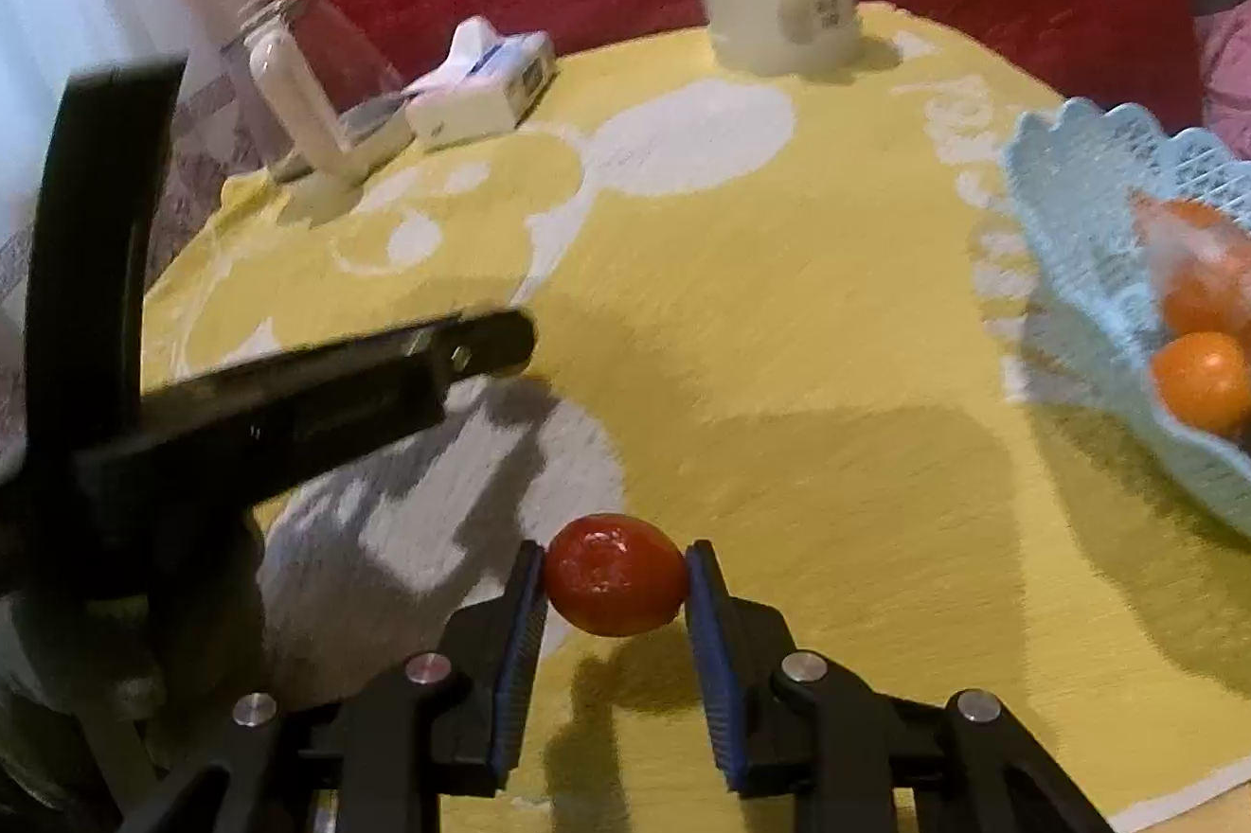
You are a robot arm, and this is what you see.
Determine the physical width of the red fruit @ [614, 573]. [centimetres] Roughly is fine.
3 cm
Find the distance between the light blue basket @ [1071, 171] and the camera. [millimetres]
160 mm
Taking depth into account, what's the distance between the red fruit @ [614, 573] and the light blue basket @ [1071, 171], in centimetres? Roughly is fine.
23 cm
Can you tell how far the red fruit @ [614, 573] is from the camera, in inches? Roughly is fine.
4 in
